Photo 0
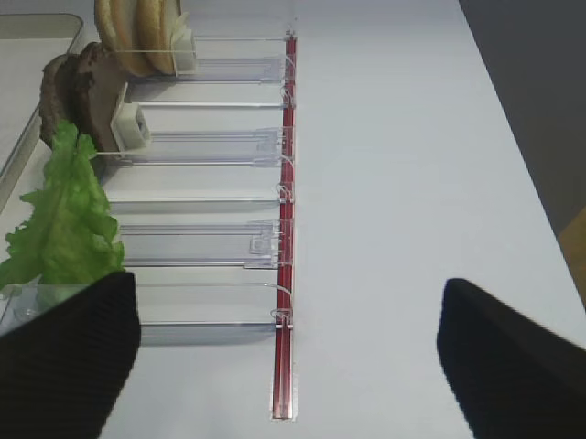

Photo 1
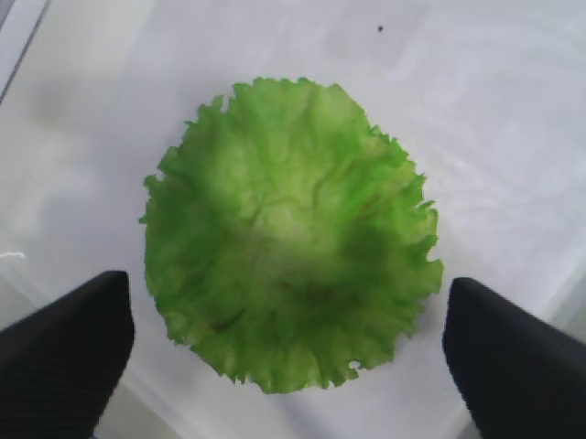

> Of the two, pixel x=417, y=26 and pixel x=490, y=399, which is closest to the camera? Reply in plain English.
Going with pixel x=490, y=399.
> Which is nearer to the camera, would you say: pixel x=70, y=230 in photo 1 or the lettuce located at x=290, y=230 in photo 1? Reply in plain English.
The lettuce located at x=290, y=230 in photo 1.
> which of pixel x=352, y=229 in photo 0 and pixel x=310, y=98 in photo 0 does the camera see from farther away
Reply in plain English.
It would be pixel x=310, y=98 in photo 0.
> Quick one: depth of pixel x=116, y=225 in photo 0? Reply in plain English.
26.6 cm.
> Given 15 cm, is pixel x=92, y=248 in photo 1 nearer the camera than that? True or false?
false
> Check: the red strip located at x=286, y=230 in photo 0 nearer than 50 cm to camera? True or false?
true
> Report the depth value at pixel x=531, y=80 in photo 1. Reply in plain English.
About 16.0 cm.
